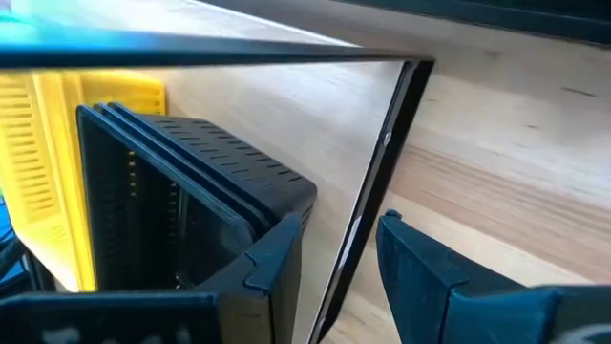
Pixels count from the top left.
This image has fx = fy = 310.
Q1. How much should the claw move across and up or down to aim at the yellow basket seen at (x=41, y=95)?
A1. 14.2 centimetres to the left and 3.9 centimetres up, roughly.

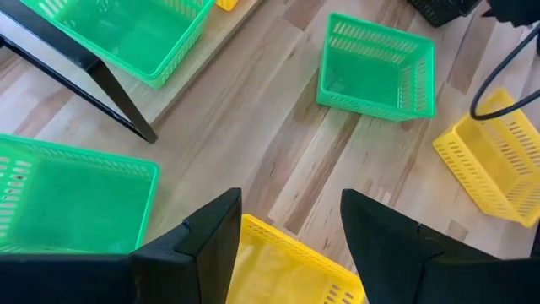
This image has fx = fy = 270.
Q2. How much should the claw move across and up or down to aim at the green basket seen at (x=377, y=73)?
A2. 14.4 centimetres to the right and 3.1 centimetres up, roughly.

